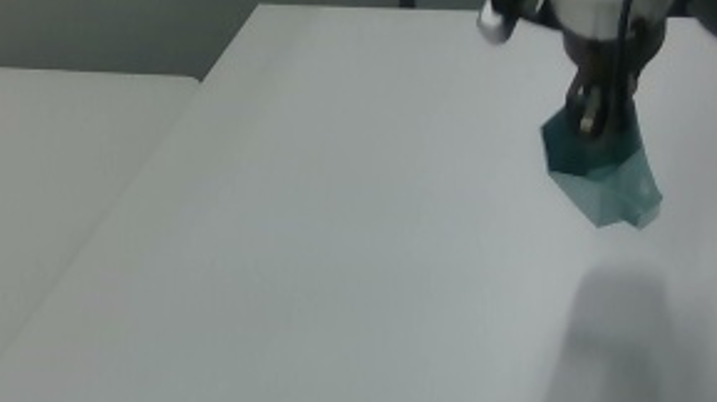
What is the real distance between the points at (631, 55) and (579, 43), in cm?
3.9
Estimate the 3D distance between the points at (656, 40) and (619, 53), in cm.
3.2
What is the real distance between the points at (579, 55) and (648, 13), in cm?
7.7
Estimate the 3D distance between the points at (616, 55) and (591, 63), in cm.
2.2
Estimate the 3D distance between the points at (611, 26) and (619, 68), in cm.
6.6
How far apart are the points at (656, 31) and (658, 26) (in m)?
0.004
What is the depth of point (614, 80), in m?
1.145
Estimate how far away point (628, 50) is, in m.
1.096
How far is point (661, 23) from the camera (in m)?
1.093
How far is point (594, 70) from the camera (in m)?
1.125
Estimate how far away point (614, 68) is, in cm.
111.6
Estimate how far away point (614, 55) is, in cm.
110.1
